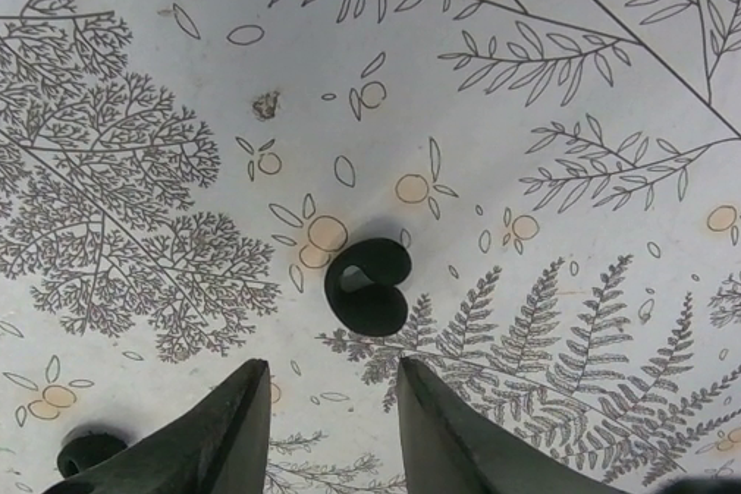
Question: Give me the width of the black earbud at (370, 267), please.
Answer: 1.9 centimetres

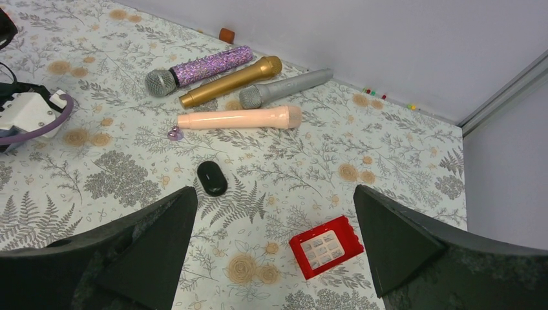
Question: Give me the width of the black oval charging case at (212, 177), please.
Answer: 3.8 centimetres

